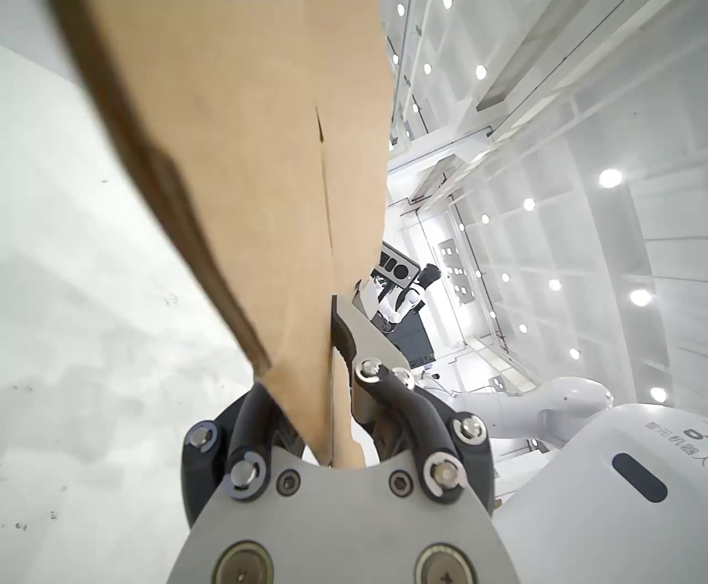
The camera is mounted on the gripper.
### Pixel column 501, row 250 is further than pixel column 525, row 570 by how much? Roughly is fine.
6.1 m more distance.

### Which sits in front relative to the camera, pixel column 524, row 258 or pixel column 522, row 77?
Pixel column 522, row 77, by the look of it.

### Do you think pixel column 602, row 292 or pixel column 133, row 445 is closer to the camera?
It looks like pixel column 133, row 445 is nearer.

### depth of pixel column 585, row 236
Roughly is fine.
Estimated at 4.2 m.

